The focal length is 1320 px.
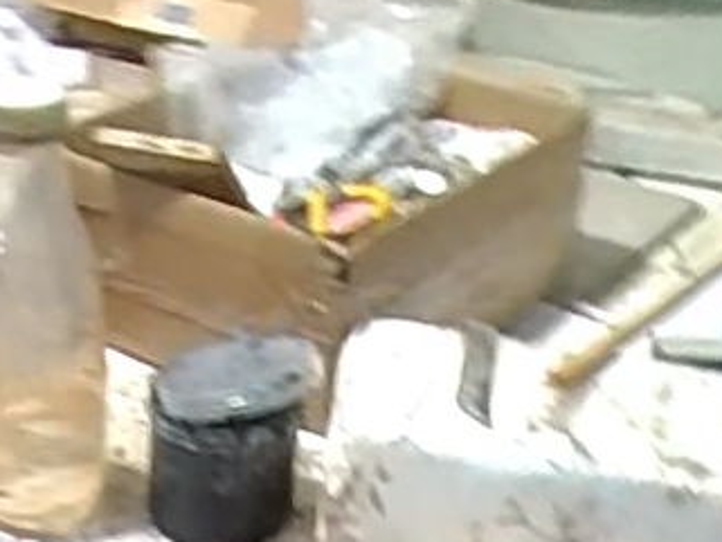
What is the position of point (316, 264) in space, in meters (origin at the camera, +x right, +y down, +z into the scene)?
(-0.025, -0.004, 0.743)

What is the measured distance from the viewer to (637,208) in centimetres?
121.1

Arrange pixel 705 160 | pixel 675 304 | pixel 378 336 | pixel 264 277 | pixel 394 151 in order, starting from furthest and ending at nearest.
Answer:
pixel 705 160, pixel 394 151, pixel 675 304, pixel 264 277, pixel 378 336

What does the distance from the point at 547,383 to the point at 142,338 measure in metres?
0.321

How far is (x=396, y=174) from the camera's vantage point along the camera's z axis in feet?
2.963

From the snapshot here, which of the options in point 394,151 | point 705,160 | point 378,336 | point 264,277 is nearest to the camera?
point 378,336

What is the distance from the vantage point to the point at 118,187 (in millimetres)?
830

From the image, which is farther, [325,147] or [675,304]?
[325,147]

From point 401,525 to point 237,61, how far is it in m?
0.541

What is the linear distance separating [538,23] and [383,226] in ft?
2.483

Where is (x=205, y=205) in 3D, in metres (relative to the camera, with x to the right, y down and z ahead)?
(-0.092, -0.038, 0.787)

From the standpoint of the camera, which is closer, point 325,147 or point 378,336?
point 378,336

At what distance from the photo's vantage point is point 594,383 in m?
0.666

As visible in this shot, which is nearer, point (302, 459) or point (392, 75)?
point (302, 459)

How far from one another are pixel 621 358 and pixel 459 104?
39.1cm

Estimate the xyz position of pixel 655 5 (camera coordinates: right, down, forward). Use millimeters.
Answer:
(302, -271, 1379)

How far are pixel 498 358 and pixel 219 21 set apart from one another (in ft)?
2.706

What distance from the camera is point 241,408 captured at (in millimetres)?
634

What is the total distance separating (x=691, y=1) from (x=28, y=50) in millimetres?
778

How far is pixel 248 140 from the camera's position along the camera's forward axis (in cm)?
95.5

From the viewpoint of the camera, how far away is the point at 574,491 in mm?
606

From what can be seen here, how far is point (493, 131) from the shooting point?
1004mm

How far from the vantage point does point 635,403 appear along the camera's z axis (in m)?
0.643
